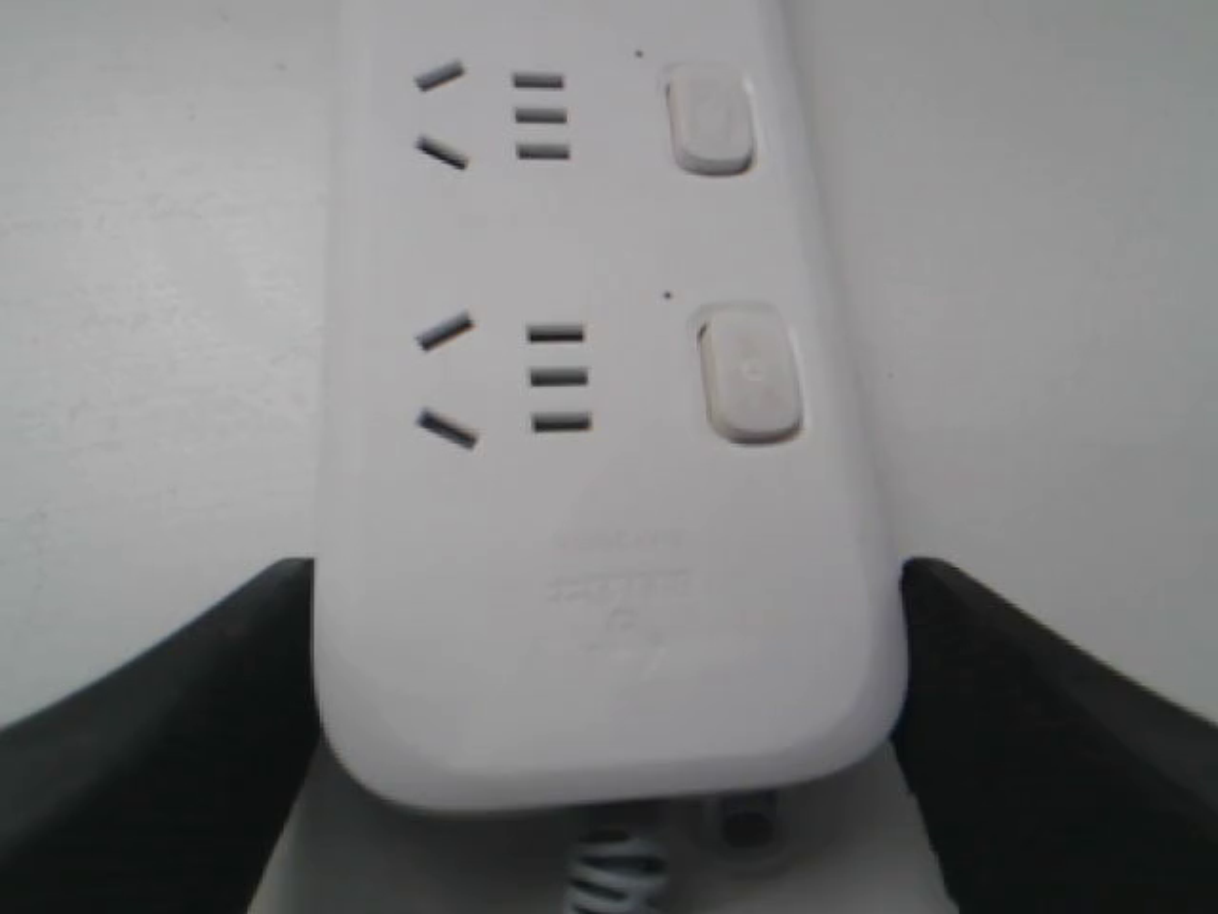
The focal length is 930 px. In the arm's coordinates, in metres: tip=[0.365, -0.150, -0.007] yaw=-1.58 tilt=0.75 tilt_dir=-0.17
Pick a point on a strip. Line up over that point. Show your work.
Strip: at (592, 478)
Spot straight below the gripper: (618, 664)
Offset right in the image ≈ -0.005 m
Offset up in the image ≈ 0.022 m
Image right, in the arm's axes = (cos(yaw), sin(yaw)) = (cos(-1.58), sin(-1.58)) = (-0.009, -1.000)
Image up, in the arm's axes = (-sin(yaw), cos(yaw)) = (1.000, -0.009)
Move = offset right × image right + offset up × image up = -0.005 × (-0.009, -1.000) + 0.022 × (1.000, -0.009) = (0.022, 0.005) m
Target = tip + move = (0.365, -0.150) + (0.022, 0.005) = (0.387, -0.145) m
Distance to move = √(0.022² + 0.005²) = 0.023 m
Lined up before the move (within 0.02 m)? 0.023 ≥ 0.02, so no
